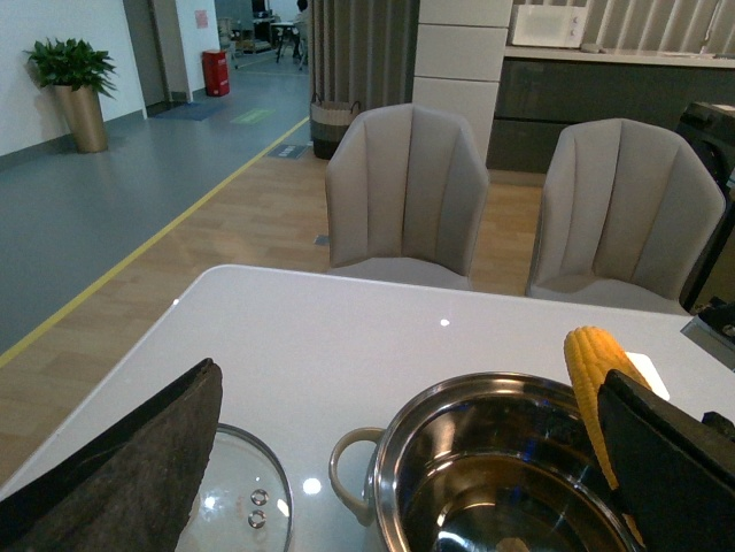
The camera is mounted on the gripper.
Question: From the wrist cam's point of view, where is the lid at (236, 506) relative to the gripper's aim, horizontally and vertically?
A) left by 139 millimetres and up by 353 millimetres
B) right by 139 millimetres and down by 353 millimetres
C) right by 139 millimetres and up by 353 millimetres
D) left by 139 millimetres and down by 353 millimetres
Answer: D

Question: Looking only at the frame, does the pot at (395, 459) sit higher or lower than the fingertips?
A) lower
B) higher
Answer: A

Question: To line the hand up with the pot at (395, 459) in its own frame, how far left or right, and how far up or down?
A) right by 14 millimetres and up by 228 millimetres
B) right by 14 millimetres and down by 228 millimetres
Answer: B

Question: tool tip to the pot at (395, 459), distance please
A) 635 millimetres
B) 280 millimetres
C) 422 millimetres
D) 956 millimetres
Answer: B

